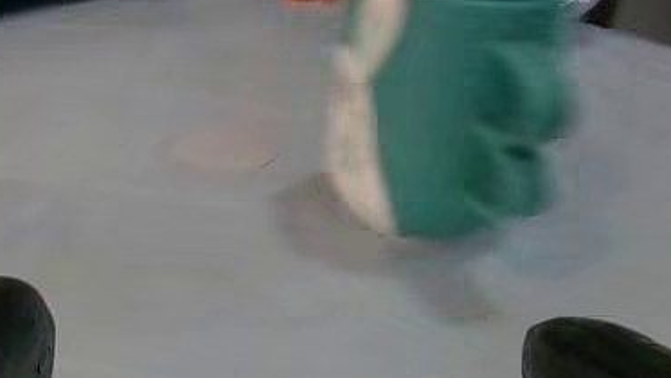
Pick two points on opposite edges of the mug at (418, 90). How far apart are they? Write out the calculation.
Actual size ≈ 8.2 cm
Edges: (332, 84), (572, 102)
Apparent size = √((572 − 332)² + (102 − 84)²) = 241 px
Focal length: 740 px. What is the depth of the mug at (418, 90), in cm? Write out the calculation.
Distance from the camera = focal length × actual size ÷ apparent size = 740 × 8.2 ÷ 241 = 25.2 cm
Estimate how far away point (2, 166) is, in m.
0.330
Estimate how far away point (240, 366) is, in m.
0.224
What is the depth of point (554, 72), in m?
0.230
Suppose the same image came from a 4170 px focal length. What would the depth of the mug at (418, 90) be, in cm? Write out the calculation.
Distance from the camera = focal length × actual size ÷ apparent size = 4170 × 8.2 ÷ 241 = 141.9 cm
